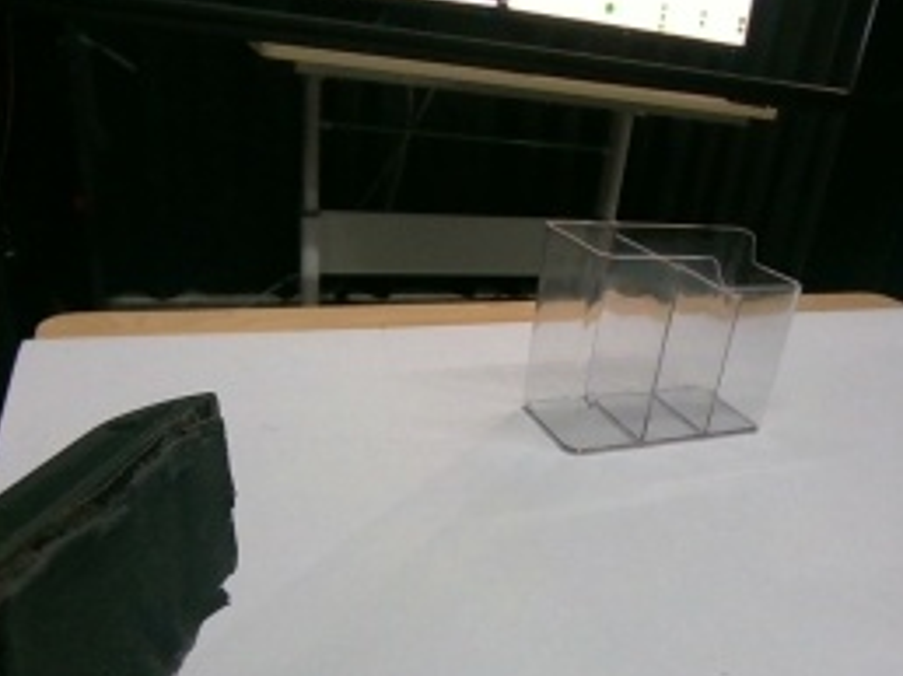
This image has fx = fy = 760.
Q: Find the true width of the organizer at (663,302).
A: It's about 13.3 centimetres across.
